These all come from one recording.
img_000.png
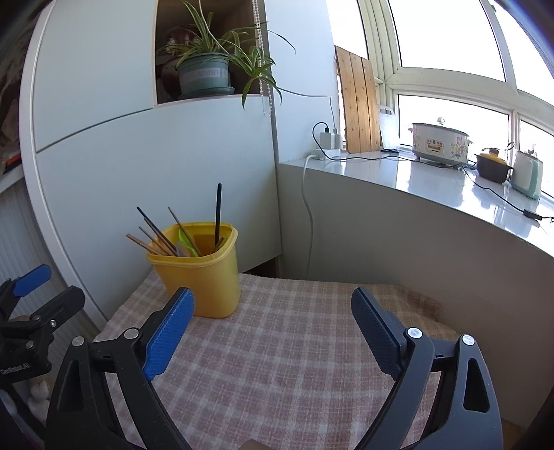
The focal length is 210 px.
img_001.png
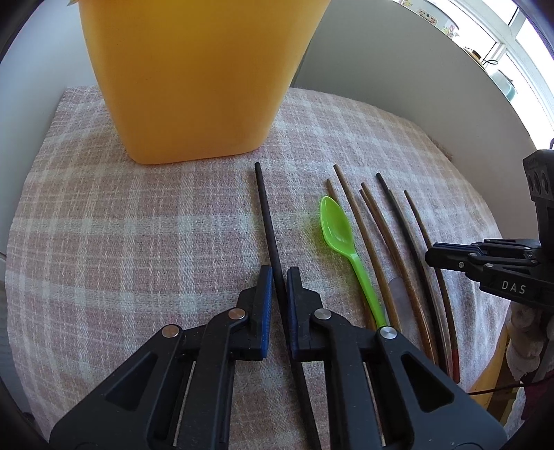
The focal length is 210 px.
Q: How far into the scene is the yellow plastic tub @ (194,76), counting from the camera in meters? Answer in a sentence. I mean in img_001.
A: I'd estimate 0.080 m.
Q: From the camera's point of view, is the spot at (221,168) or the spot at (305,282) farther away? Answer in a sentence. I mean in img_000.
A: The spot at (221,168) is further.
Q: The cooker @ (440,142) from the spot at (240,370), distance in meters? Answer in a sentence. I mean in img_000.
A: It comes to 0.852 m.
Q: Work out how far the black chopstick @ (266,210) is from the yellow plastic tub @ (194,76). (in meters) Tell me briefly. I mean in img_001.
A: Close to 0.092 m.
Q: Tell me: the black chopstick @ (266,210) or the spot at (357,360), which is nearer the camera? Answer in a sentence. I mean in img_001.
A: The spot at (357,360) is in front.
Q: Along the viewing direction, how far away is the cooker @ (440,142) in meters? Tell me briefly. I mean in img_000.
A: 0.527 m from the camera.
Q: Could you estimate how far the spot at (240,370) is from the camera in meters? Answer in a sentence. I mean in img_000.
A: The spot at (240,370) sits about 0.253 m away.
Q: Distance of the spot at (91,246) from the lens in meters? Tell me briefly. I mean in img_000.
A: Looks like 0.360 m.
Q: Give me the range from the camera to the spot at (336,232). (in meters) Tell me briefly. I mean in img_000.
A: 0.491 m.
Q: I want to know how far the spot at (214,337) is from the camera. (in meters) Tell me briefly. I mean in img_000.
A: Maybe 0.306 m.
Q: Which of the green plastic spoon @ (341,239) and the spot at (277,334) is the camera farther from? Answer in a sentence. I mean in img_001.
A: I'd go with the green plastic spoon @ (341,239).
